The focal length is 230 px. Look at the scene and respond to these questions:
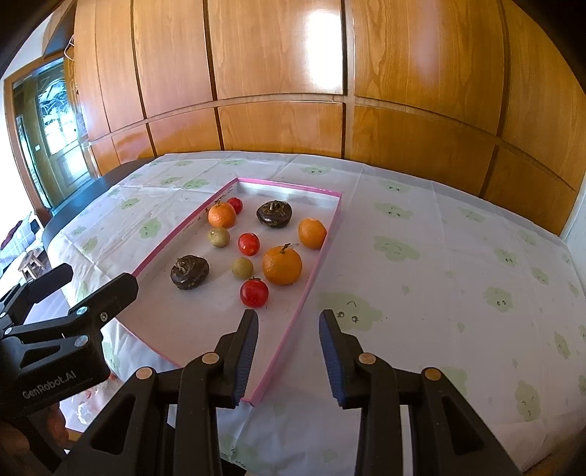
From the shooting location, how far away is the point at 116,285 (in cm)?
10.0

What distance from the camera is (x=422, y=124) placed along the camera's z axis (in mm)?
378

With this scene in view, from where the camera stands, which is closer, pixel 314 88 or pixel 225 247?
pixel 225 247

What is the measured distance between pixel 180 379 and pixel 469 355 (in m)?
0.256

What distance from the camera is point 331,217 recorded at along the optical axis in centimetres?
32.5

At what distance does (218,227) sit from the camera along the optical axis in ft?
0.904

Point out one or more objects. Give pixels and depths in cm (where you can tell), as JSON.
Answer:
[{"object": "dark wrinkled fruit", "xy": [189, 271], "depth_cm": 22.0}, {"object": "red tomato", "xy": [253, 292], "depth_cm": 20.9}, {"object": "small tan fruit", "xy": [242, 267], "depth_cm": 23.5}, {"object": "stem", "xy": [285, 247]}, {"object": "smaller orange", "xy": [311, 233], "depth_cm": 26.1}]

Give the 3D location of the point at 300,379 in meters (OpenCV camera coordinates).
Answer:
(0.009, 0.104, 0.169)

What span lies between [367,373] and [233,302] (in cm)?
17.8

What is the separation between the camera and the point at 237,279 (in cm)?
24.7

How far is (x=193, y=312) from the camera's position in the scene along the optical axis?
215 millimetres

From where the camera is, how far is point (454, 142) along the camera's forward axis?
36.6 centimetres

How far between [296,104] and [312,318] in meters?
0.504

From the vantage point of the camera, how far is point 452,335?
18.3 centimetres

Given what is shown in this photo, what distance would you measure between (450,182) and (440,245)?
0.928ft

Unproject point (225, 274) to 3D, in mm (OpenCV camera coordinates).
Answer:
(-74, 21, 253)

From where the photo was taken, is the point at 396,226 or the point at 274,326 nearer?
the point at 274,326

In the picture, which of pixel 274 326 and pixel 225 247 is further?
pixel 225 247
